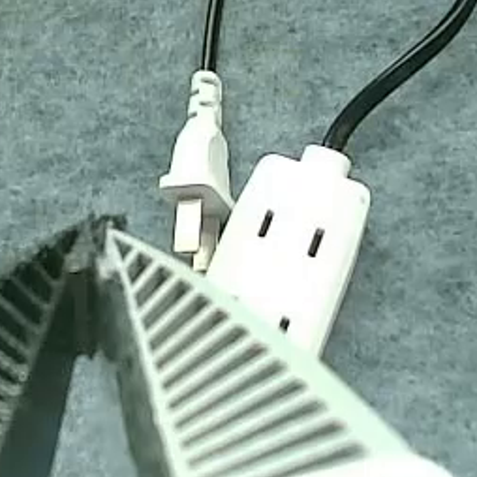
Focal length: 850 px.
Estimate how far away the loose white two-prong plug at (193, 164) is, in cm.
22.1
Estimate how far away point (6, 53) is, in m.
0.255
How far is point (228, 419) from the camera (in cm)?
8.9
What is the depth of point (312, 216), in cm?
19.3
